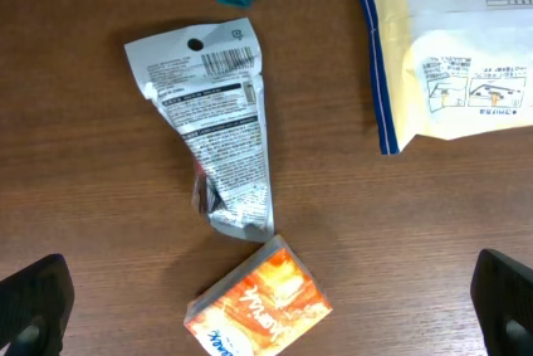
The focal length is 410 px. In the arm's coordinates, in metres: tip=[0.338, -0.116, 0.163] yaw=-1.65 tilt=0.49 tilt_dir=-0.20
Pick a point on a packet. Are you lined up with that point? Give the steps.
Packet: pixel (502, 54)
Going straight down, the gripper lands at: (257, 194)
Gap right in the image ≈ 0.143 m
Gap up in the image ≈ 0.085 m
Image right, in the arm's axes = (cos(yaw), sin(yaw)) = (cos(-1.65), sin(-1.65)) = (-0.079, -0.997)
Image up, in the arm's axes = (-sin(yaw), cos(yaw)) = (0.997, -0.079)
Move = gap right · image right + gap up · image up = 0.143 · (-0.079, -0.997) + 0.085 · (0.997, -0.079) = (0.073, -0.149) m
New position = tip + move = (0.338, -0.116) + (0.073, -0.149) = (0.411, -0.265) m
Distance to move = √(0.073² + (-0.149)²) = 0.166 m
Lined up (within 0.02 m)? 0.166 ≥ 0.02, so no
